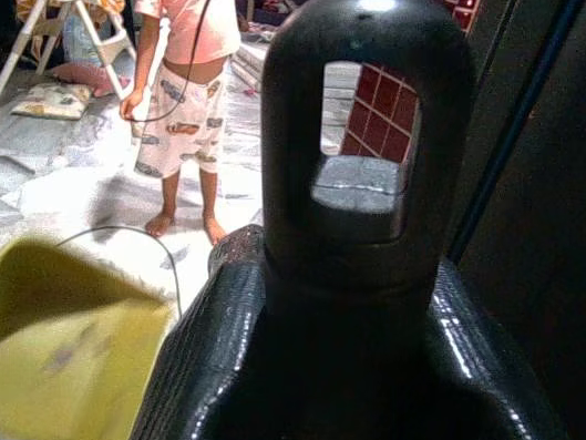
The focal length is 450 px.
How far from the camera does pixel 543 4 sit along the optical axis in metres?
0.47

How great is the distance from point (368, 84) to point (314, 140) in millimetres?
608

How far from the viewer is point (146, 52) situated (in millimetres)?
1207

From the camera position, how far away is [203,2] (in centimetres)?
114.3

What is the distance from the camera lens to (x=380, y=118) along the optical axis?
0.61 metres

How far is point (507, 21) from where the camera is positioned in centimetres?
48.1

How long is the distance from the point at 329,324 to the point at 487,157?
574 millimetres

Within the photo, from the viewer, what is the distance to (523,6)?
0.47 meters

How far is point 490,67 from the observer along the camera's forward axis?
1.671 ft

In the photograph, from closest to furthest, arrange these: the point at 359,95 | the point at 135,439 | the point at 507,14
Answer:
the point at 135,439, the point at 507,14, the point at 359,95

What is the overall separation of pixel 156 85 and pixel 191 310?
1324 mm

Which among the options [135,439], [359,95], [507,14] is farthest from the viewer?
[359,95]

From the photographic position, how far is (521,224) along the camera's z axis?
610mm

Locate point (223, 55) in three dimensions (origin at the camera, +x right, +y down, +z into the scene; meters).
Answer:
(-0.190, -0.447, 1.231)

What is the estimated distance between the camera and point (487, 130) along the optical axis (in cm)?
55.2

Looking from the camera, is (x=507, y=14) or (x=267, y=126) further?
(x=507, y=14)

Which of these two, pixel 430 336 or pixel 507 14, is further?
pixel 507 14

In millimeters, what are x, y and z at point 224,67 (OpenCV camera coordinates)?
(-194, -430, 1272)

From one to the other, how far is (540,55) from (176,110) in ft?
3.26

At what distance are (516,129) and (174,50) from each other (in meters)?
0.94

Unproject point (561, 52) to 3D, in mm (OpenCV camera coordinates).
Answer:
(286, -179, 490)

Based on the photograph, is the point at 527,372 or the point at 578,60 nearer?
the point at 527,372

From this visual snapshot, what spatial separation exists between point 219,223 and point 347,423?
1.50m
